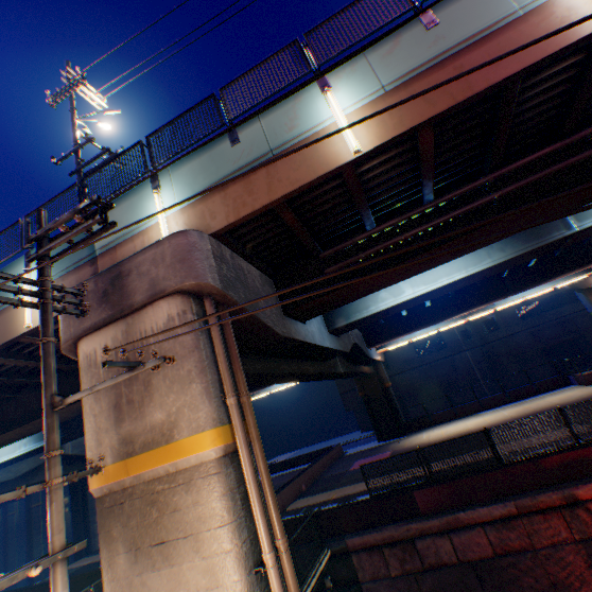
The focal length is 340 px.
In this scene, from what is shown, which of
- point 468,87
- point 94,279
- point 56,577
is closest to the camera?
point 56,577

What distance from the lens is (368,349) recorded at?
26.5 metres

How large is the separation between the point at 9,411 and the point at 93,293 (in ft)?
35.5

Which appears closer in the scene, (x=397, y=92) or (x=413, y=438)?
(x=397, y=92)

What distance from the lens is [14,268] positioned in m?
10.4

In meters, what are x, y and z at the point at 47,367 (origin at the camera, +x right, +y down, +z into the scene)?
(-4.10, 1.16, 5.56)

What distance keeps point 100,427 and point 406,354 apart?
42.2 meters

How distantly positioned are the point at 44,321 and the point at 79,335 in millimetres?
2083

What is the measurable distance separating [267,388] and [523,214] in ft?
93.2

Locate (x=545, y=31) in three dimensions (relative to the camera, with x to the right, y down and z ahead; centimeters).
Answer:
(472, -502, 628)

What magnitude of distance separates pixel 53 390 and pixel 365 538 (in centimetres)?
1237

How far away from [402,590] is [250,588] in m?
9.88

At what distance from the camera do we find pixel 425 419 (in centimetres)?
3310

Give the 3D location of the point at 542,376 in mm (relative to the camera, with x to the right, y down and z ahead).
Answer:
(27808, 8906, 39482)

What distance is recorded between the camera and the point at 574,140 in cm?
857

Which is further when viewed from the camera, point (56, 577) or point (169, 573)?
point (169, 573)

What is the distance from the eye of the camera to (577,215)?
1323 cm

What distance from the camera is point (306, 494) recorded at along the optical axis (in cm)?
2246

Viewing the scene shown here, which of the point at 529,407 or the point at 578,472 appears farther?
the point at 529,407

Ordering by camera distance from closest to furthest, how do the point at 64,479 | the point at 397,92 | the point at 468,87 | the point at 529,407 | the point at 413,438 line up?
the point at 64,479 < the point at 468,87 < the point at 397,92 < the point at 529,407 < the point at 413,438

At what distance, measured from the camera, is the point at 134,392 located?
6977 millimetres

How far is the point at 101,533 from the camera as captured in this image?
22.0 ft

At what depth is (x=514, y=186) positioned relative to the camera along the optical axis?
28.9 feet
